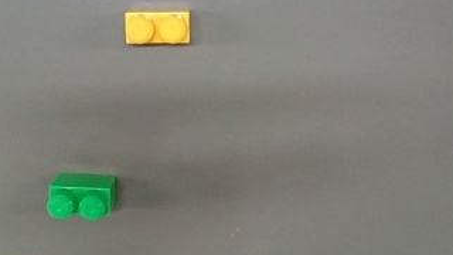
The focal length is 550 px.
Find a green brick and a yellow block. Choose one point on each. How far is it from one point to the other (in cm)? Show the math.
Green brick: at (85, 194), depth: about 56.7 cm
Yellow block: at (145, 27), depth: about 52.9 cm
Difference across the image: about 18.3 cm
Depth difference = 56.7 - 52.9 = 3.8 cm
Distance = sqrt(difference across the image^2 + depth difference^2) = sqrt(18.3^2 + 3.8^2) = 18.7 cm
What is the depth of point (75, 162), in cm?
60.1
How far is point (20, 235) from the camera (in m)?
0.615
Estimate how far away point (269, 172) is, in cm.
61.5
